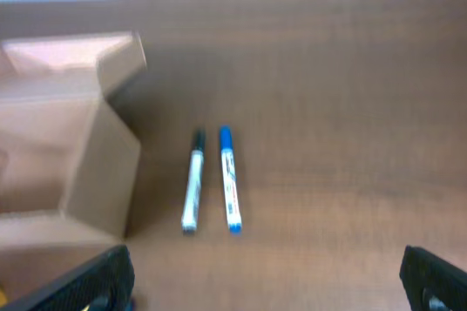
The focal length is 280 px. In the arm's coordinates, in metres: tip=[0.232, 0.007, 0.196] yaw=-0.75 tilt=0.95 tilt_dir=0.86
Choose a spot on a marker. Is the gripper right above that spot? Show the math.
Marker: at (228, 164)
Spot straight below the gripper: (278, 297)
Error right in the picture ≈ -0.061 m
Error up in the picture ≈ 0.147 m
Picture right, in the arm's axes = (cos(yaw), sin(yaw)) = (cos(-0.75), sin(-0.75)) = (0.732, -0.682)
Picture up, in the arm's axes = (-sin(yaw), cos(yaw)) = (0.682, 0.732)
Move = error right × picture right + error up × picture up = -0.061 × (0.732, -0.682) + 0.147 × (0.682, 0.732) = (0.056, 0.149) m
Goal = tip + move = (0.232, 0.007) + (0.056, 0.149) = (0.288, 0.156) m
Distance to move = √(0.056² + 0.149²) = 0.159 m
Lined up (within 0.02 m)? 0.159 ≥ 0.02, so no
